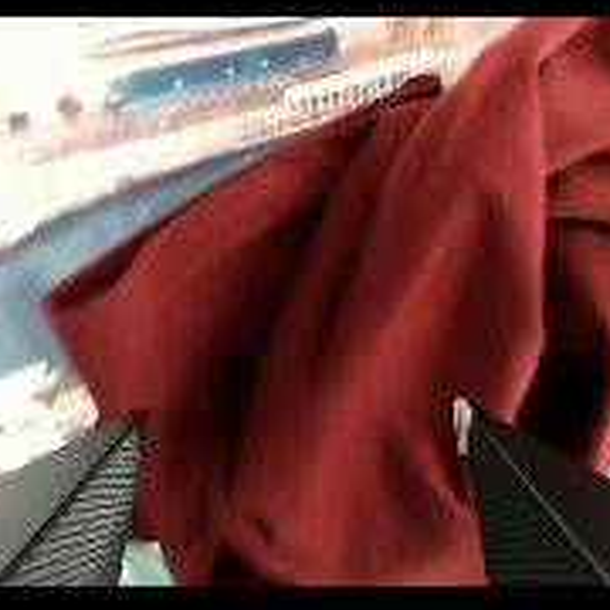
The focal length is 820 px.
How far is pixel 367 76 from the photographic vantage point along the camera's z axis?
266mm

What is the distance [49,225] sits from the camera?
20.1 cm

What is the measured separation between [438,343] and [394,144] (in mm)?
68

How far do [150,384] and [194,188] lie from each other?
57 mm

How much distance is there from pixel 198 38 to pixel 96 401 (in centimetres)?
10.2

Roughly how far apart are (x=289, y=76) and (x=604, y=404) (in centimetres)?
14.3

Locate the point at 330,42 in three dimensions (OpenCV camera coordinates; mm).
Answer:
(8, -81, 251)

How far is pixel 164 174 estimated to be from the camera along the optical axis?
0.22 meters

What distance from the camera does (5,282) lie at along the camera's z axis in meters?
0.20

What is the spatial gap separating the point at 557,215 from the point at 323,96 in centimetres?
8.2

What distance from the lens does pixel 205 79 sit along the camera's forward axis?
22.4cm

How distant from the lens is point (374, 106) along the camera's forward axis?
0.27 metres

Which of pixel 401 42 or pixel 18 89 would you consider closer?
pixel 18 89

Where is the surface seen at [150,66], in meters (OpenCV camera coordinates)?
(-0.040, -0.062, 0.212)

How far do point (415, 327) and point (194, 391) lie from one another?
0.07 meters

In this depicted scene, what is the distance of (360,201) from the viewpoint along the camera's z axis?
255mm

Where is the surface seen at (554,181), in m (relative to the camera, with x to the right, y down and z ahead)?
(0.079, -0.039, 0.259)

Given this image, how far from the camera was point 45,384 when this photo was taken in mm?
210

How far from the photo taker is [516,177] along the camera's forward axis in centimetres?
22.7
